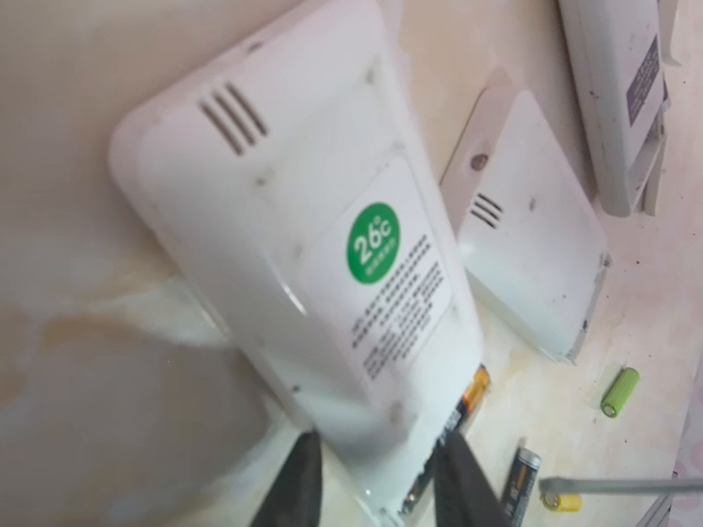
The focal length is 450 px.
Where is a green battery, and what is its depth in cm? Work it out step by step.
Position in the image: (627, 380)
Edges: (606, 415), (633, 368)
Apparent span = sqrt((633 - 606)**2 + (415 - 368)**2) = 54 px
True span ~ 3.8 cm
Depth = focal length * true span / apparent span = 450 * 3.8 / 54 = 31.7 cm
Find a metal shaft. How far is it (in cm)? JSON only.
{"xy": [555, 488], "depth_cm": 23.9}
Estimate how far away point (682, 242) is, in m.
0.391
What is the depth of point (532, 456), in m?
0.215
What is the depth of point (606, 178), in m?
0.203
